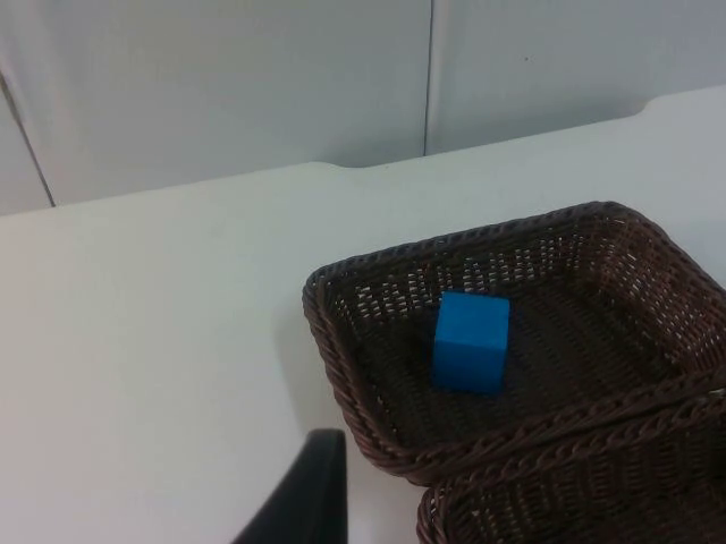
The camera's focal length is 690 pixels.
1. the blue cube how wide
4.8cm
2. Need to know how long the blue cube is before moving on.
6.9cm
